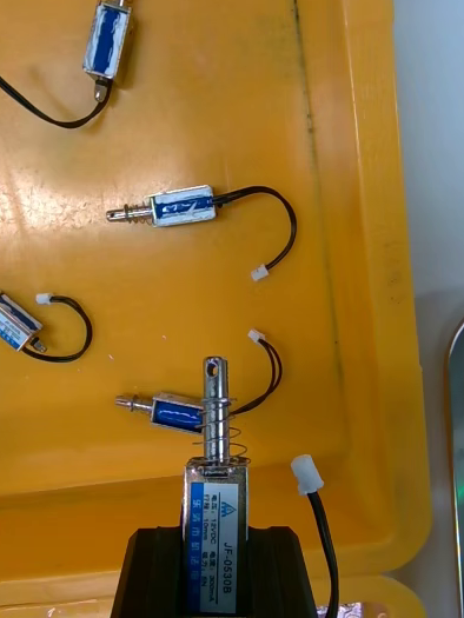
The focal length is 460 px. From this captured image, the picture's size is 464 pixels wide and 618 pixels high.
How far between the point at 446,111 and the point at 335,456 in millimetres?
184

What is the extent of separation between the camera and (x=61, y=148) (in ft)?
0.750

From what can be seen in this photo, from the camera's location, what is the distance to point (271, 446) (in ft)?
0.851

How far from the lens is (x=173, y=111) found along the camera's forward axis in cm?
22.3

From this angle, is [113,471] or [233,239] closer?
[233,239]

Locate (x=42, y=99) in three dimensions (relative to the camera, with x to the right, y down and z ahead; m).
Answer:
(-0.092, -0.102, 0.224)

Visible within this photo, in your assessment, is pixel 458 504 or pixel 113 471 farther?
pixel 113 471

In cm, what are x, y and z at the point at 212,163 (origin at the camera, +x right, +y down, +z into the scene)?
(-1.0, -7.1, 22.8)

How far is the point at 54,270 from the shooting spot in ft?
0.793

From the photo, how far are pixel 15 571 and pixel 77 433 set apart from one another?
7.4 cm

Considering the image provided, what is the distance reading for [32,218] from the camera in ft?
0.775

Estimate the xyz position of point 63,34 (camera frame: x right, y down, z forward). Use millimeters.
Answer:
(-80, -129, 217)

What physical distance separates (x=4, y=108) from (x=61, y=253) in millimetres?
75

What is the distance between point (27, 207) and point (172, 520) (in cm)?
17.7

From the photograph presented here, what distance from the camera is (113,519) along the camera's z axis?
241mm

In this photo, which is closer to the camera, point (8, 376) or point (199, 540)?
point (199, 540)

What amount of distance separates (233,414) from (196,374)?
3.1cm

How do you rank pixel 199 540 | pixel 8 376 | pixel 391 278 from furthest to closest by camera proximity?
1. pixel 8 376
2. pixel 391 278
3. pixel 199 540

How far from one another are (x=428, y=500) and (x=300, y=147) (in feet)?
0.549

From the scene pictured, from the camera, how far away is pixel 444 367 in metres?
0.228

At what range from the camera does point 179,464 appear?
10.38 inches

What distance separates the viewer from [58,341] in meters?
0.250

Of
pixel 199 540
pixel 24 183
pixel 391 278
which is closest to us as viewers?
pixel 199 540
